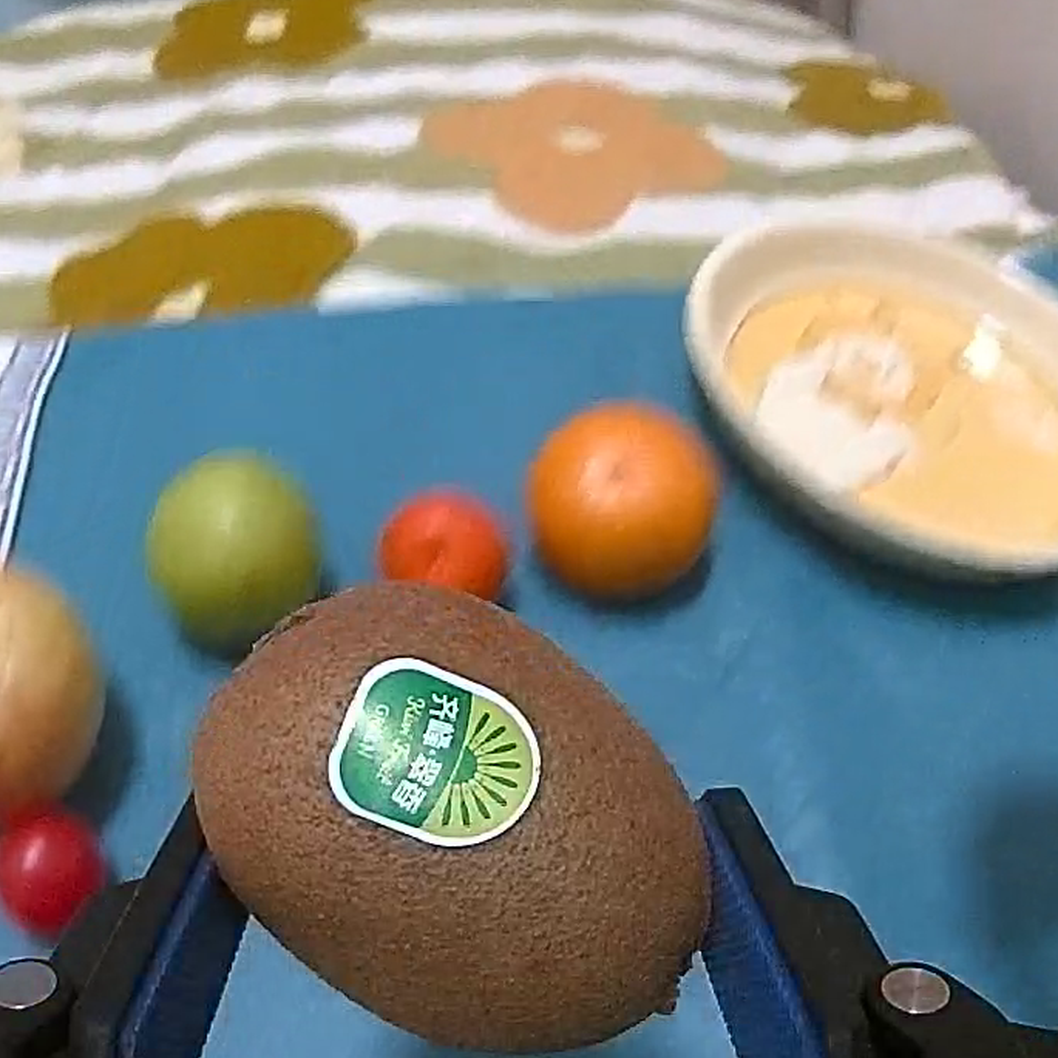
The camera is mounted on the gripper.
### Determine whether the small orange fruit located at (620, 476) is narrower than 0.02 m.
nope

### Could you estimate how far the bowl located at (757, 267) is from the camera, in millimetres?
~377 mm

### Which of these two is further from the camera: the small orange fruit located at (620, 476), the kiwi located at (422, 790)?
the small orange fruit

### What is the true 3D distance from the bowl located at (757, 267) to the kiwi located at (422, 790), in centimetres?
~34.4 cm

